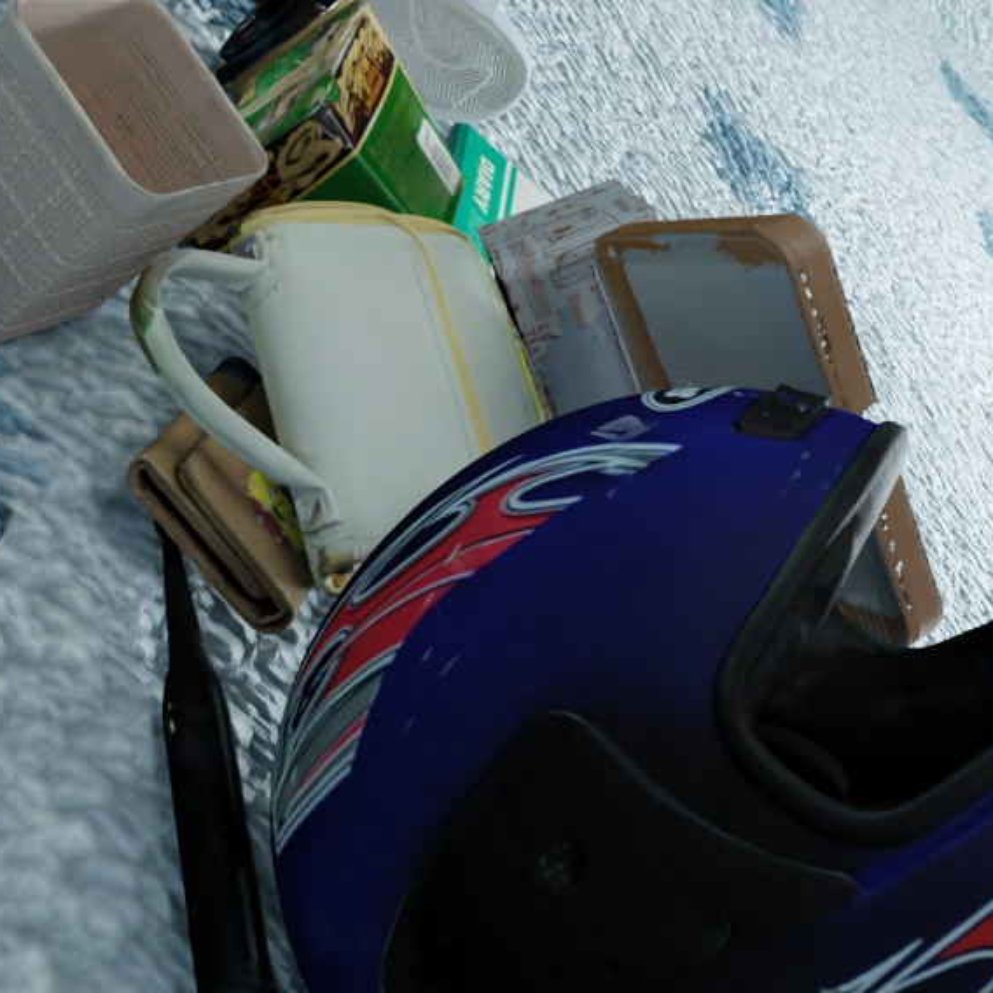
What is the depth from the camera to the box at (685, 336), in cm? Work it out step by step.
Edges: (485, 230), (934, 627)
Real size parallel to the image plane ~ 26.5 cm
Size in the image = sqrt((934 - 485)**2 + (627 - 230)**2) = 599 px
Focal length ~ 1600 px
Depth = focal length * real size / size in the image = 1600 * 26.5 / 599 = 70.8 cm
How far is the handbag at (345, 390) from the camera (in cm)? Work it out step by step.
Edges: (163, 252), (388, 534)
Real size parallel to the image plane ~ 14.4 cm
Size in the image = sqrt((388 - 163)**2 + (534 - 252)**2) = 361 px
Depth = focal length * real size / size in the image = 1600 * 14.4 / 361 = 63.8 cm
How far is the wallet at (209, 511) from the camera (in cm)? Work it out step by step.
Edges: (167, 424), (312, 587)
Real size parallel to the image plane ~ 8.8 cm
Size in the image = sqrt((312 - 167)**2 + (587 - 424)**2) = 218 px
Depth = focal length * real size / size in the image = 1600 * 8.8 / 218 = 64.6 cm
